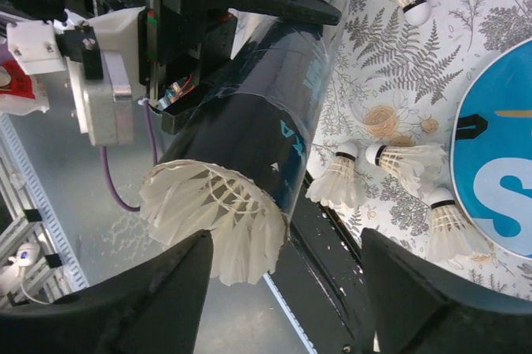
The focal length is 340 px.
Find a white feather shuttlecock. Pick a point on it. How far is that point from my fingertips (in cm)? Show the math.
Where the fingertips would meet: pixel (285, 234), depth ≈ 14.9 cm
White feather shuttlecock: pixel (412, 162), depth ≈ 36.2 cm
Forward = object depth - fingertip depth = 36.2 - 14.9 = 21.3 cm
Right of the fingertips ≈ 13.4 cm
Down from the fingertips ≈ -5.0 cm
Distance = √(forward² + right² + down²) = √(21.3² + 13.4² + (-5.0)²) = 25.7 cm
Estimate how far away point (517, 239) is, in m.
0.354
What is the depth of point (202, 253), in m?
0.128
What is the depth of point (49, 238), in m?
0.678
